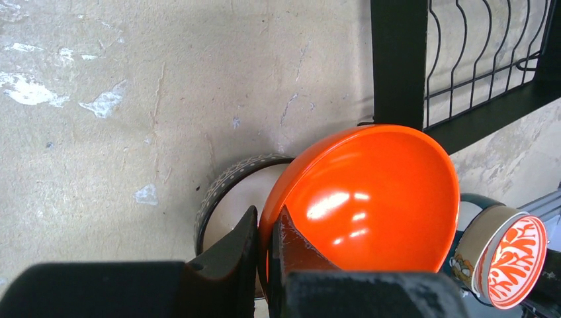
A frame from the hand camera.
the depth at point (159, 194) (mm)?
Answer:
213
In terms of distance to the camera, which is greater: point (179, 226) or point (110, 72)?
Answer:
point (179, 226)
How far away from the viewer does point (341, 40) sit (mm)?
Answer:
242
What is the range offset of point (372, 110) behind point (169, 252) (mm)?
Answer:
53
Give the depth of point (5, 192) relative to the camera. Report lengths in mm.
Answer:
170
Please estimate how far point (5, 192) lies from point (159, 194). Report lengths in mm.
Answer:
86
